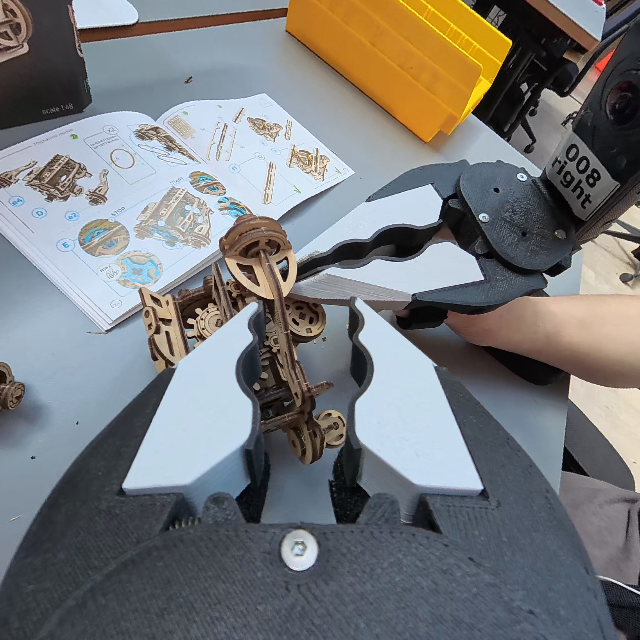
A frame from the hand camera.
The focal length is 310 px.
Which of the wooden model at (284,346) and the spot at (332,43) is the camera farther from?
=> spot at (332,43)
ok so the desk at (15,321) and the open booklet at (137,199), which one is further away from the camera in this shot
=> open booklet
Answer this for the image: the spot at (450,1) closer to the camera than the spot at (632,624)? (Y/N)
=> N
Tell me which of the spot at (225,277) and the spot at (243,71) is more distant from the lens.
=> spot at (243,71)
I want the one farther from the camera, the spot at (312,35) or the spot at (534,430).
=> spot at (312,35)
Any idea how far the desk at (15,321) is from the wooden model at (284,346)? I need it in centimetres. Number only.
=> 15.7
I'd like to know the distance between the open booklet at (137,199) and the spot at (243,71). I need it in centimetres. Number only.
=> 26.1
What's the as-the-crow-flies distance from the spot at (632,624) to the spot at (225,277)? I need it in centimetres. Number only.
=> 36.7
